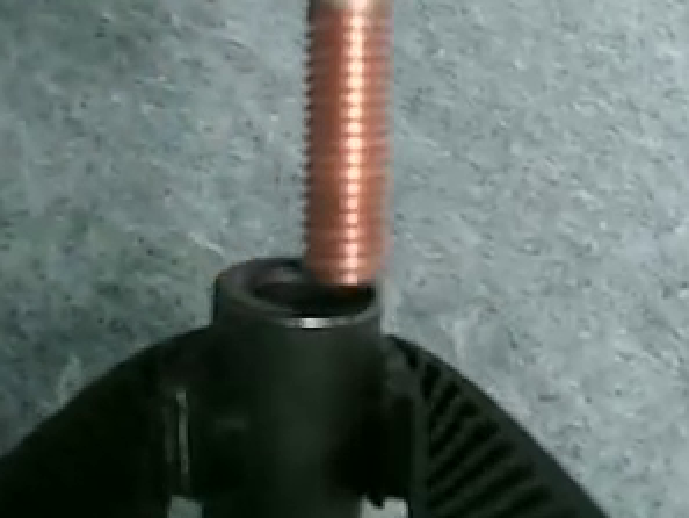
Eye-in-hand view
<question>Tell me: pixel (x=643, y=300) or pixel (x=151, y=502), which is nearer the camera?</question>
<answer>pixel (x=151, y=502)</answer>
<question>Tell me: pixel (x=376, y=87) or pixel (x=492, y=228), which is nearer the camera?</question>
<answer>pixel (x=376, y=87)</answer>
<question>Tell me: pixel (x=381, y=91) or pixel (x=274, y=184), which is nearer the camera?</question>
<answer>pixel (x=381, y=91)</answer>
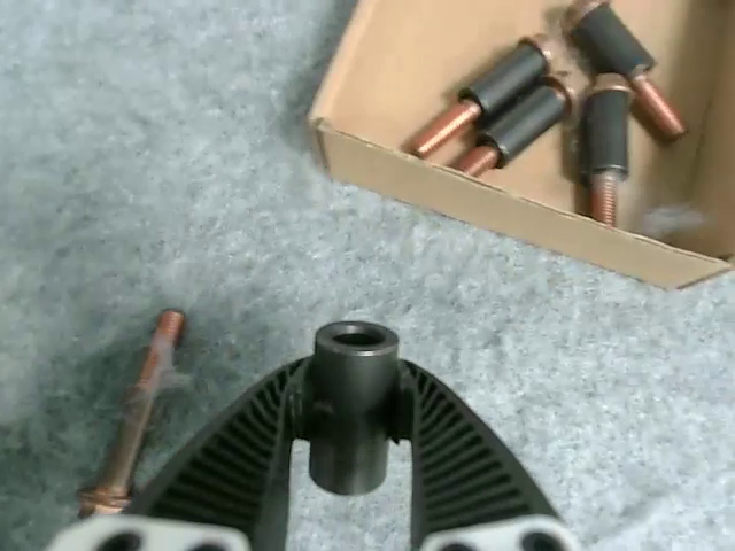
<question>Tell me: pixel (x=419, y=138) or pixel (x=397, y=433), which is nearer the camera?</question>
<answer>pixel (x=397, y=433)</answer>
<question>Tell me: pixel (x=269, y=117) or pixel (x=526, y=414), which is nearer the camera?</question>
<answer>pixel (x=526, y=414)</answer>
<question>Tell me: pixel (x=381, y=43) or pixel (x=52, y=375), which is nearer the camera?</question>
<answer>pixel (x=52, y=375)</answer>
